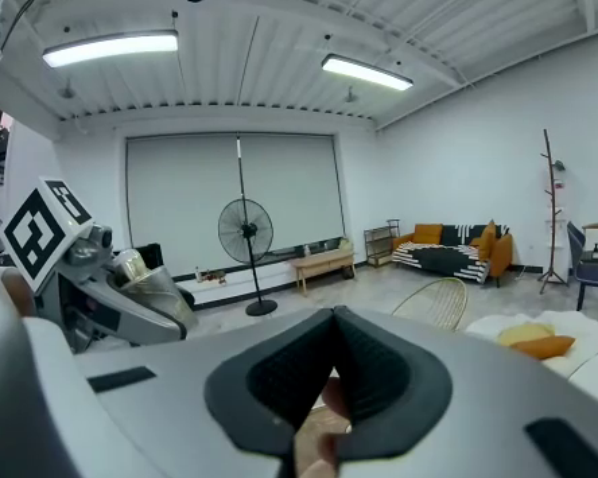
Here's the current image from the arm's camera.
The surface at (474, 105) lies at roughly 181 cm from the camera.
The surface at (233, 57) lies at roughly 165 cm from the camera.
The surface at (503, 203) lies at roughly 185 cm from the camera.
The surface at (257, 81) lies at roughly 216 cm from the camera.
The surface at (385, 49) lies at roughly 134 cm from the camera.
